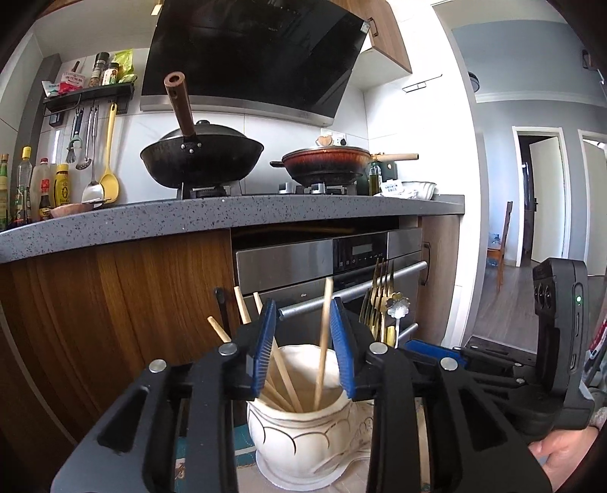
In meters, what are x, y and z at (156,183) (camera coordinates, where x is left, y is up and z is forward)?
(0.528, 0.240, 0.717)

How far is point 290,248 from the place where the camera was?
1.355ft

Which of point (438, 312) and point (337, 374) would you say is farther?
point (438, 312)

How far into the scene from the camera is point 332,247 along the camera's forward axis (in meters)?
0.469

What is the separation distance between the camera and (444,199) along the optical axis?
0.947 meters

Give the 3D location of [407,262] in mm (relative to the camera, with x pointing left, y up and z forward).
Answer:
(-321, -43, 649)

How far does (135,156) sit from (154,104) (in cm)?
20.6

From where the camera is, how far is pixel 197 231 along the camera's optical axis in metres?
0.292

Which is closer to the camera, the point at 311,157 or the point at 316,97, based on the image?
the point at 311,157

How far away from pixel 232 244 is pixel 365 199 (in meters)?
0.279

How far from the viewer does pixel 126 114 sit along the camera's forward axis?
1.930ft

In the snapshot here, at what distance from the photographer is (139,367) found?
0.905ft

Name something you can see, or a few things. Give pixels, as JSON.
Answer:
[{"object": "wooden stick", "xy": [323, 341]}]

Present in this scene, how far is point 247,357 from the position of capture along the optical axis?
7.7cm

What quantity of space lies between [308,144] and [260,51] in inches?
20.27

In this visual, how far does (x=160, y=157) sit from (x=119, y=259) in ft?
1.007

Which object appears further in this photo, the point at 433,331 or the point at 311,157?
the point at 433,331

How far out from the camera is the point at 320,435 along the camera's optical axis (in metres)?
0.119
